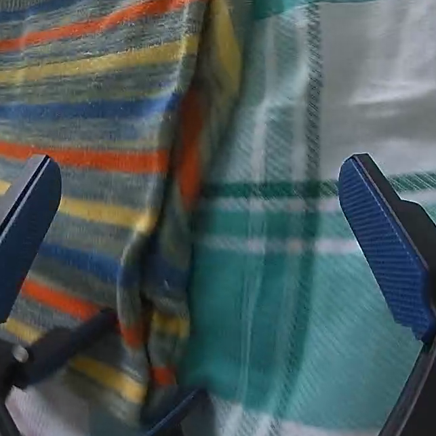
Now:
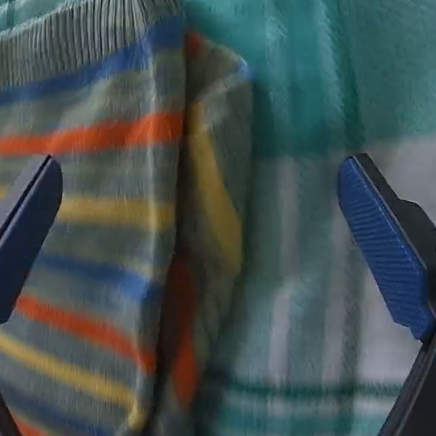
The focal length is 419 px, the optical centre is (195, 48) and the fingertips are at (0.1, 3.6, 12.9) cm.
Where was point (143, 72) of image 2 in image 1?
out of view
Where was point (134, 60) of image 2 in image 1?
out of view
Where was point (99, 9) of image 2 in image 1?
out of view
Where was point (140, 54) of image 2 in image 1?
out of view
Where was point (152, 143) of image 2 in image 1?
[188, 1]
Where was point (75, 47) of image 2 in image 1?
out of view
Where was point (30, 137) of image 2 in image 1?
[87, 22]
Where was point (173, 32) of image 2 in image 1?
out of view
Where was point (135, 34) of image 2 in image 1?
out of view
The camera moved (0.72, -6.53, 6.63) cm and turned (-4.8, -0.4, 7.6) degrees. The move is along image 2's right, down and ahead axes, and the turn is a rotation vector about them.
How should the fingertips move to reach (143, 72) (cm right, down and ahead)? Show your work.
Match in image 1: out of view, so can't triangulate
Depth by eye ≈ 13.7 cm
Right of the camera = (x − centre x) × depth / focal length = (143 − 195) × 13.7 / 419 = -1.7 cm
Down from the camera = (y − centre y) × depth / focal length = (72 − 48) × 13.7 / 419 = 0.8 cm
From the fingertips = (right, down, depth) − fingertips = (-1.7, 0.8, 13.7) − (0.1, 3.6, 12.9) = (-1.8, -2.8, 0.8) cm
Would the fingertips close on that exact spot? no
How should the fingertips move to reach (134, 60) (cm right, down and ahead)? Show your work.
Match in image 1: out of view, so can't triangulate
Depth by eye ≈ 14.1 cm
Right of the camera = (x − centre x) × depth / focal length = (134 − 195) × 14.1 / 419 = -2.1 cm
Down from the camera = (y − centre y) × depth / focal length = (60 − 48) × 14.1 / 419 = 0.4 cm
From the fingertips = (right, down, depth) − fingertips = (-2.1, 0.4, 14.1) − (0.1, 3.6, 12.9) = (-2.2, -3.2, 1.2) cm
Would the fingertips close on that exact spot? no
